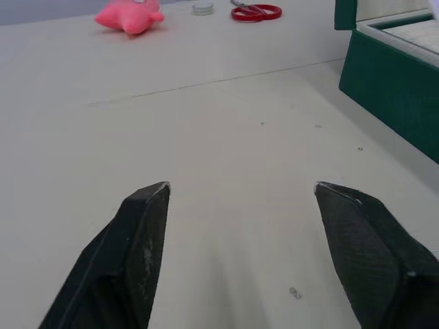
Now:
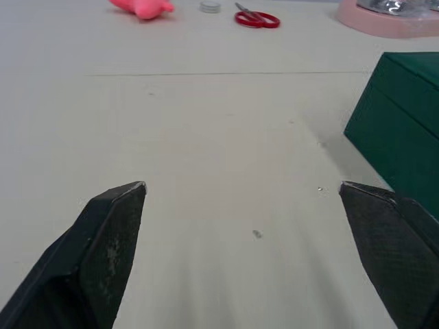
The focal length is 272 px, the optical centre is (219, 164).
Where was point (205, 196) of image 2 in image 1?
[221, 243]
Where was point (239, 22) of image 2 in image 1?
[236, 19]
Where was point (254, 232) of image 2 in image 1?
[291, 288]
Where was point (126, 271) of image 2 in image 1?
on the gripper
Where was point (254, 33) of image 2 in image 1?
[254, 28]
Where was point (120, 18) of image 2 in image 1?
[109, 38]
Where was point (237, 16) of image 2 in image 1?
[234, 12]
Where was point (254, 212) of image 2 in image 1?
[288, 258]
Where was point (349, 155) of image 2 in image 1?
[394, 157]
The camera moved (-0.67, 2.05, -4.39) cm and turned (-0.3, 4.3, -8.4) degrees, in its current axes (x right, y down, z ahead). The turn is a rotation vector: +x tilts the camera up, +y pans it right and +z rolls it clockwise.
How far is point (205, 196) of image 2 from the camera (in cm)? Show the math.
Match in image 1: (221, 243)
Lens distortion: small
With the camera's turn undone = (221, 243) rotated by (0.3, -4.3, 8.4) degrees = (189, 240)
Shift in y = 240 − 196 = 44 px
Pixels from centre = 240 − 164 = 76 px
Depth = (focal length × move down − pixels from centre × move ahead) ÷ shift = (272 × 2.05 − 76 × (-4.39)) ÷ 44 = (557.6 − (-333.64)) ÷ 44 = 891.24 ÷ 44 = 20.3 cm
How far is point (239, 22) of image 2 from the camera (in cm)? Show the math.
Match in image 1: (236, 19)
Lens distortion: small
With the camera's turn undone = (236, 19) rotated by (0.3, -4.3, 8.4) degrees = (237, 20)
Shift in x = 237 − 239 = -2 px, too small to triangulate
Depth ≈ 51.4 cm
